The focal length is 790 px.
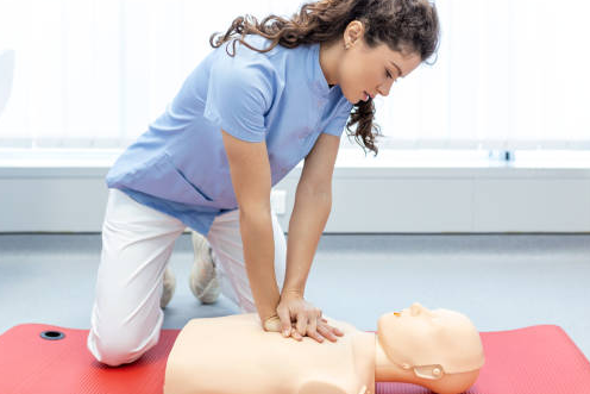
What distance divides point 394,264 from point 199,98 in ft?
4.13

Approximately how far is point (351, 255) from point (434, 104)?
1.97 ft

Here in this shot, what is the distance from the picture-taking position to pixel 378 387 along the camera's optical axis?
5.06ft

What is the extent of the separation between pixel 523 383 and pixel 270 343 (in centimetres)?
53

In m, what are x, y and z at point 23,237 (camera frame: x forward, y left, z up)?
(2.75, 0.95, -0.14)

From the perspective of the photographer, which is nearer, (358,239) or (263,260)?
(263,260)

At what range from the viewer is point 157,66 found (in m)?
2.73

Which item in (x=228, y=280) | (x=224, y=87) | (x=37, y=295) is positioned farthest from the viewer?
(x=37, y=295)

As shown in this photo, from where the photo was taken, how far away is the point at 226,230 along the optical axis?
1.82 meters

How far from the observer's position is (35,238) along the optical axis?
275cm

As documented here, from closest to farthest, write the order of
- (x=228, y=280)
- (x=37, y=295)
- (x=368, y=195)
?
(x=228, y=280), (x=37, y=295), (x=368, y=195)

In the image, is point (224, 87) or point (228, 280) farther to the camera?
point (228, 280)

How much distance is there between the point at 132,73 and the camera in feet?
8.91

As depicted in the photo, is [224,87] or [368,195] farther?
[368,195]

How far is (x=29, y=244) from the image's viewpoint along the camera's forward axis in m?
2.74

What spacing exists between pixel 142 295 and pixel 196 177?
289 mm

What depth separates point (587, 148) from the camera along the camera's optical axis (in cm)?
277

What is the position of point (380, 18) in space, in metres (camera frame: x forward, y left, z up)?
(1.34, -0.14, 0.30)

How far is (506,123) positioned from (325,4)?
4.96 ft

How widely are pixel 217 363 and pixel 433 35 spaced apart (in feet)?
2.26

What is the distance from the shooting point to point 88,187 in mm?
2712

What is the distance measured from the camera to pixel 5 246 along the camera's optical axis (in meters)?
2.74

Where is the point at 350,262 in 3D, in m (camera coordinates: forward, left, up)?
(2.69, -0.19, -0.22)
